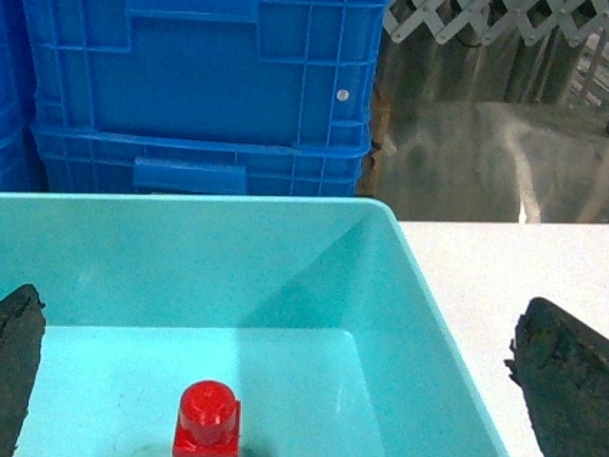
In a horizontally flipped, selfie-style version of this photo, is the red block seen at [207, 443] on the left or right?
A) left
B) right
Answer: B)
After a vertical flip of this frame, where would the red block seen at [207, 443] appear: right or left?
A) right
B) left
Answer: B)
